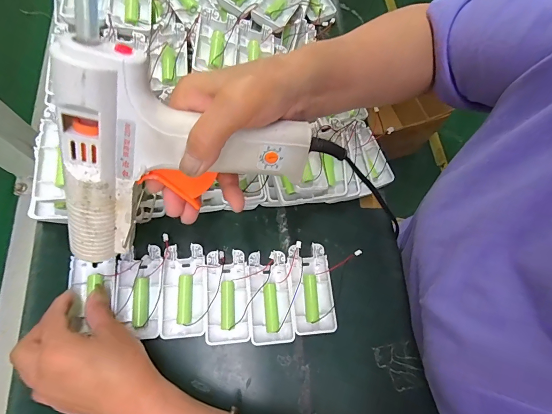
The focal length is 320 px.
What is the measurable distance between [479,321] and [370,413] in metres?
0.17

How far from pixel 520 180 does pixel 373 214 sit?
187mm

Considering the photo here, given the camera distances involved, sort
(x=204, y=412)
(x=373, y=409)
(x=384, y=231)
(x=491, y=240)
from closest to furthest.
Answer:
(x=491, y=240) → (x=204, y=412) → (x=373, y=409) → (x=384, y=231)

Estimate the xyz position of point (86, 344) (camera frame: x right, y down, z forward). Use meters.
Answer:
(-0.153, 0.111, 0.262)

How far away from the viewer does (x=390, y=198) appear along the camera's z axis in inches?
49.34

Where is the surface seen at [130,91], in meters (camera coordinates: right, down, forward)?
(-0.083, -0.066, 0.185)

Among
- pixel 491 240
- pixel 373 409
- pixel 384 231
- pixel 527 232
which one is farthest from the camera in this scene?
pixel 384 231

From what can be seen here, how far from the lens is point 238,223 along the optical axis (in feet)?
1.25

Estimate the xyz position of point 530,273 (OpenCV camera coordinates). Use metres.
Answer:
(0.157, 0.041, 0.199)

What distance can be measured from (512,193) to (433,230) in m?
0.07

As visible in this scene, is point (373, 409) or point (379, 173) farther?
point (379, 173)

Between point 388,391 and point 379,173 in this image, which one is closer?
point 388,391

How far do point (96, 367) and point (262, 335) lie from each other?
0.487 ft

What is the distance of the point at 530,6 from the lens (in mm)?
213

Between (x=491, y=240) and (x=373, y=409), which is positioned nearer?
(x=491, y=240)

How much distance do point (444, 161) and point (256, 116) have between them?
4.472 ft

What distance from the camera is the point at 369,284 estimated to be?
0.36m

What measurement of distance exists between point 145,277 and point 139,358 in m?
0.09

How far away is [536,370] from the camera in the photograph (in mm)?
186

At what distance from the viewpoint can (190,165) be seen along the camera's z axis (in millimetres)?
206

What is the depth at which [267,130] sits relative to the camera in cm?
21.5

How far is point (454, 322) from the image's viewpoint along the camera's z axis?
243 mm

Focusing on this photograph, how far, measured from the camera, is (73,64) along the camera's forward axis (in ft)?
0.55
